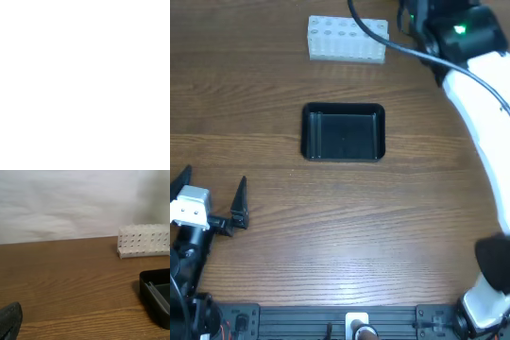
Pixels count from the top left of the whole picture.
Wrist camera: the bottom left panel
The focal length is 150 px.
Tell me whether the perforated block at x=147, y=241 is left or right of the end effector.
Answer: Pretty sure it's right.
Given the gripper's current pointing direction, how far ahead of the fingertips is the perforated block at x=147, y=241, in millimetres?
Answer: Something like 388 millimetres.
